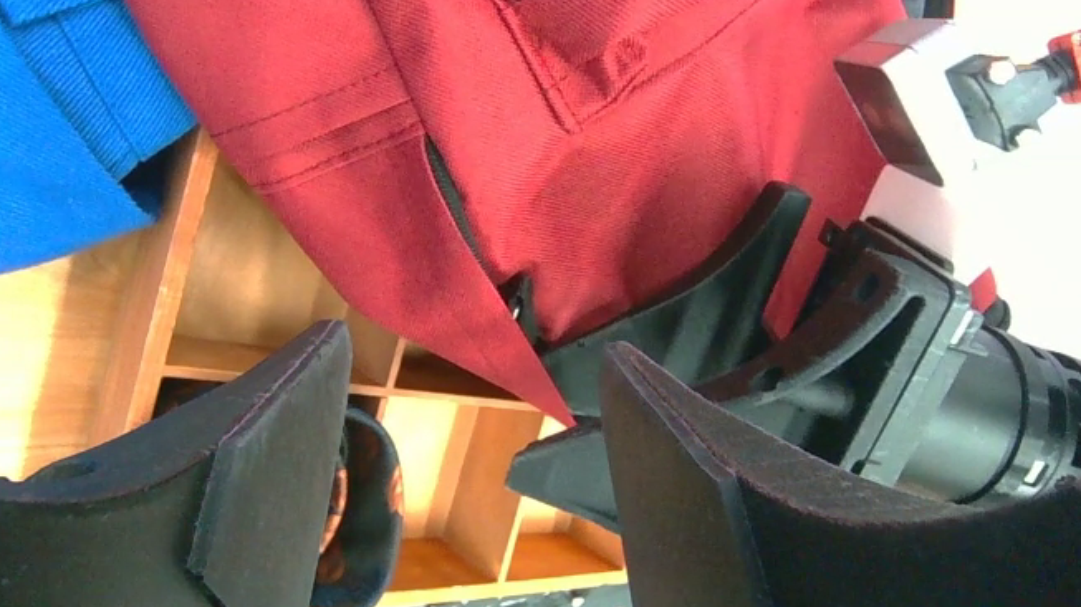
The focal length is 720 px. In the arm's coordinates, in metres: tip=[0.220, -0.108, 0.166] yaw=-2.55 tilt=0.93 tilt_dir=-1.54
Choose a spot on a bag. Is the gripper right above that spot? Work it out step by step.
Bag: at (422, 57)
Spot straight below the gripper: (245, 264)
Error right in the picture ≈ 0.018 m
Error up in the picture ≈ 0.068 m
Picture right, in the arm's axes = (cos(yaw), sin(yaw)) = (cos(-2.55), sin(-2.55)) = (-0.830, -0.558)
Picture up, in the arm's axes = (-sin(yaw), cos(yaw)) = (0.558, -0.830)
Move = error right * picture right + error up * picture up = 0.018 * (-0.830, -0.558) + 0.068 * (0.558, -0.830) = (0.023, -0.066) m
Goal = tip + move = (0.220, -0.108) + (0.023, -0.066) = (0.243, -0.174) m
Length of the move = sqrt(0.023^2 + (-0.066)^2) = 0.070 m
Lined up (within 0.02 m)? 0.070 >= 0.02, so no
